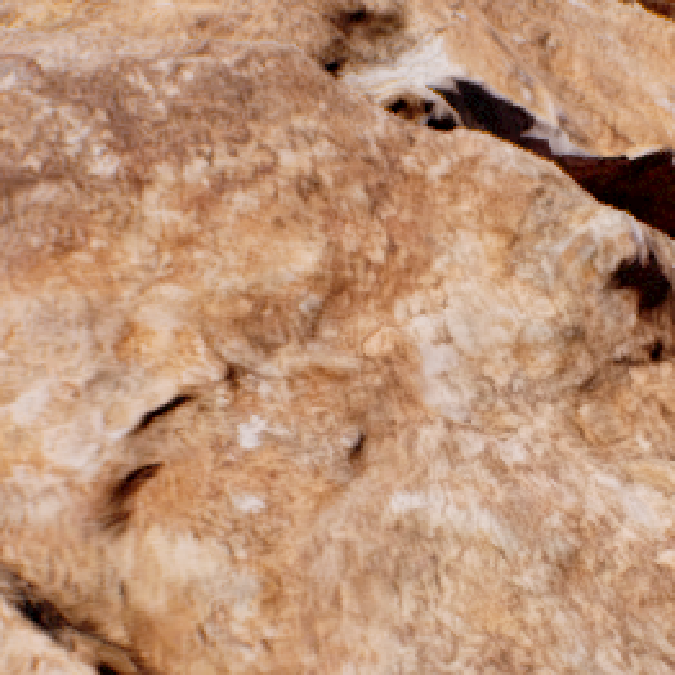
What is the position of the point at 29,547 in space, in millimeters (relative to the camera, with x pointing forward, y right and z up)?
(15955, -5322, -3886)

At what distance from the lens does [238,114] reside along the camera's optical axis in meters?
23.8

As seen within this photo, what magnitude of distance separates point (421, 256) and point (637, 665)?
12.8 meters

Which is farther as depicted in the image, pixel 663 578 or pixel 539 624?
pixel 663 578

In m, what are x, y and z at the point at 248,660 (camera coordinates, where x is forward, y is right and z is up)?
(15.00, -1.55, -5.91)

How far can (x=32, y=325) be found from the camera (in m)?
18.7

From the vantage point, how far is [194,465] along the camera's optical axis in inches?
703

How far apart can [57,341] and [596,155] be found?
21645 mm

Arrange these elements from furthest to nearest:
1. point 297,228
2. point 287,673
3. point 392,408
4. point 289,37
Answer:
1. point 289,37
2. point 297,228
3. point 392,408
4. point 287,673

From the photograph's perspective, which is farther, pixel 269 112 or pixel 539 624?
pixel 269 112

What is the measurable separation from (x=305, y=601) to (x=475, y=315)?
9.98 metres

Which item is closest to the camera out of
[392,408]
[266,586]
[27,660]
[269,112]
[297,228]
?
[27,660]

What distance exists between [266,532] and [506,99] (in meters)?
19.1

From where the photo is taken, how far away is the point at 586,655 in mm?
15346

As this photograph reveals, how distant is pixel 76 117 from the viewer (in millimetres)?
21718

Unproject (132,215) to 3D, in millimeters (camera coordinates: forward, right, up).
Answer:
(20879, -4361, 2589)

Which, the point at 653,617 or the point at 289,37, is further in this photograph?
the point at 289,37

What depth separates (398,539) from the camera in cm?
1757

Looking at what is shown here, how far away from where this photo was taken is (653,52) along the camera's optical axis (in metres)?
41.5

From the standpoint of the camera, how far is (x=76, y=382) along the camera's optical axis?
59.7ft

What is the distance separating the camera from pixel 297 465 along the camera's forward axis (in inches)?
732

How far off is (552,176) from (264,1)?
10.7 m

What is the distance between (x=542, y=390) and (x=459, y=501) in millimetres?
5228
